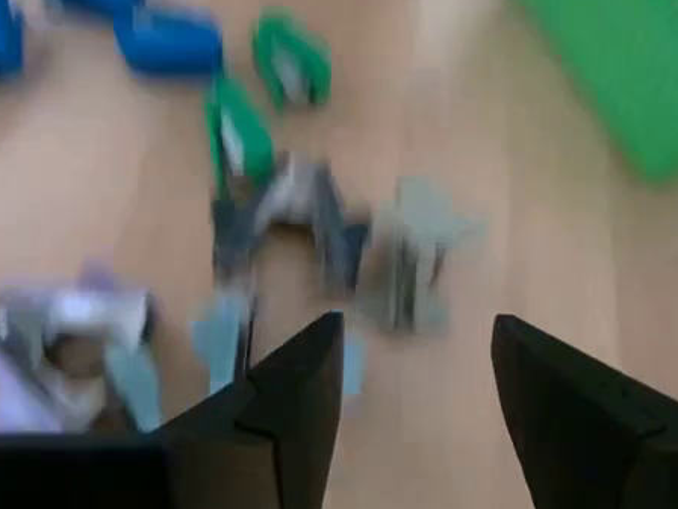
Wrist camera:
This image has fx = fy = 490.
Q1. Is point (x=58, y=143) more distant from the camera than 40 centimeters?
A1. nope

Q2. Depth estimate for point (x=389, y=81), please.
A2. approximately 21.2 centimeters

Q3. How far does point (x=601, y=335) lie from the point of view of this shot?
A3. approximately 18.0 centimeters

